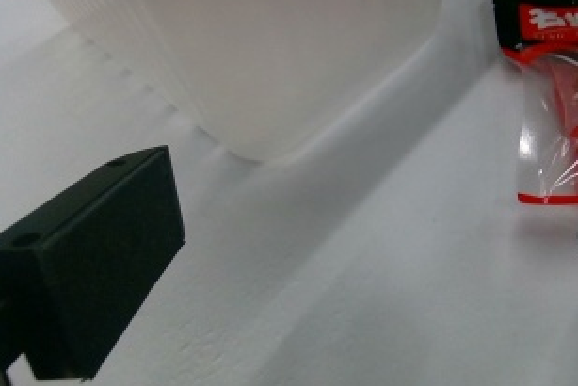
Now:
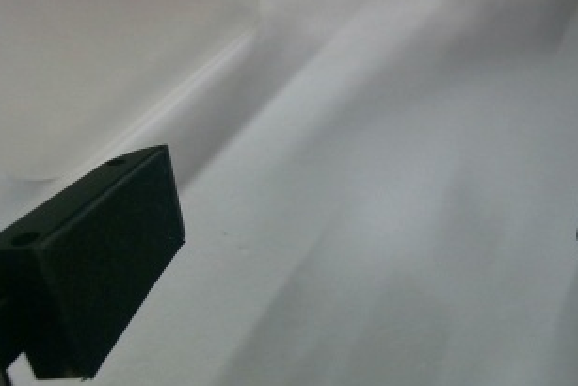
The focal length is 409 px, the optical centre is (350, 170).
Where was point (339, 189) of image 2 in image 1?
[539, 186]
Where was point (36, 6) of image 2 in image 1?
[321, 1]
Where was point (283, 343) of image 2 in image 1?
[512, 323]
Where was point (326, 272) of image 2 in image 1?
[542, 260]
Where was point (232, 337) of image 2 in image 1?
[460, 314]
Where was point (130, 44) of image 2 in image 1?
[358, 42]
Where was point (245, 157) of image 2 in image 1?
[440, 152]
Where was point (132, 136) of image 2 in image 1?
[329, 128]
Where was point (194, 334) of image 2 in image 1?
[422, 307]
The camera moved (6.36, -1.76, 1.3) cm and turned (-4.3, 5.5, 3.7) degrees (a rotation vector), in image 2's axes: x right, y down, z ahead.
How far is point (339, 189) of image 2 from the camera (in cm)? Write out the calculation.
Match in image 1: (539, 186)
Lens distortion: small
Corrected for the turn = (539, 186) rotated by (4.3, -5.5, -3.7) degrees = (493, 145)
Disparity in x = 493 − 339 = 154 px
Pixels from centre = 493 − 350 = 143 px
Depth = (focal length × move right − pixels from centre × move ahead) ÷ disparity = (409 × 6.36 − 143 × 1.3) ÷ 154 = (2601.24 − 185.9) ÷ 154 = 2415.34 ÷ 154 = 15.7 cm
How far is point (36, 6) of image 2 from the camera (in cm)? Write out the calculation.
Match in image 1: (321, 1)
Lens distortion: small
Corrected for the turn = (321, 1) rotated by (4.3, -5.5, -3.7) degrees = (267, -35)
Disparity in x = 267 − 36 = 231 px
Pixels from centre = 267 − 350 = -83 px
Depth = (focal length × move right − pixels from centre × move ahead) ÷ disparity = (409 × 6.36 − (-83) × 1.3) ÷ 231 = (2601.24 − (-107.9)) ÷ 231 = 2709.14 ÷ 231 = 11.7 cm
